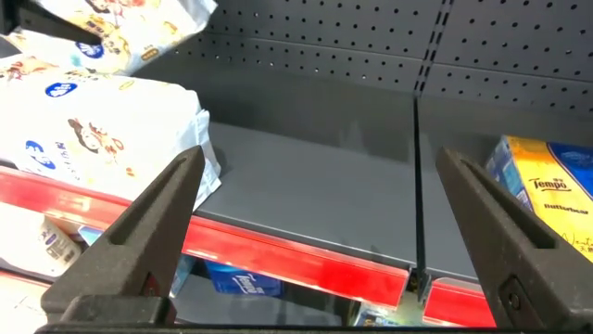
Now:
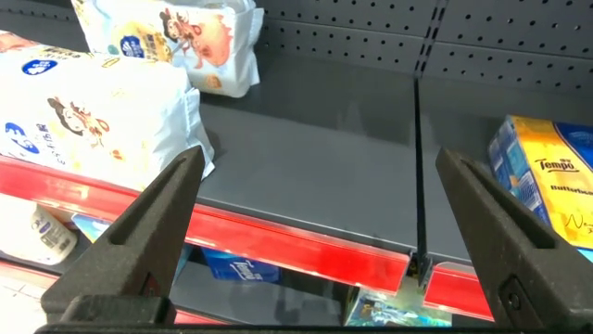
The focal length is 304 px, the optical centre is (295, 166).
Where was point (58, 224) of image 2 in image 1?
[64, 236]
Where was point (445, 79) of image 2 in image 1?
[443, 98]
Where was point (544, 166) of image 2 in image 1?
[537, 185]
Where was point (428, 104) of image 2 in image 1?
[427, 123]
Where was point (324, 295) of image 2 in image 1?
[325, 310]
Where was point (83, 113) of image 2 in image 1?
[100, 133]
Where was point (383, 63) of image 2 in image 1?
[383, 83]
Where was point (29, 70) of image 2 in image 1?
[51, 93]
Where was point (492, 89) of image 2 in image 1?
[489, 108]
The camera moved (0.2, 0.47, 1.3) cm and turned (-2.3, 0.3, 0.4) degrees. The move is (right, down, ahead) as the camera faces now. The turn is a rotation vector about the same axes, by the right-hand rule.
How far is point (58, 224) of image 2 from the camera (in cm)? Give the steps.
Same point in image 1: (64, 236)
Lens distortion: small
Without the rotation = (64, 236) rotated by (2.3, -0.3, -0.4) degrees = (64, 225)
Shift in x = 64 − 58 = 6 px, too small to triangulate
Estimated depth ≈ 65.7 cm
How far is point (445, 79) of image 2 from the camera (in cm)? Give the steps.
Same point in image 1: (443, 98)
Lens distortion: small
Without the rotation = (443, 98) rotated by (2.3, -0.3, -0.4) degrees = (442, 84)
Shift in y = 84 − 79 = 5 px, too small to triangulate
Estimated depth ≈ 44.6 cm
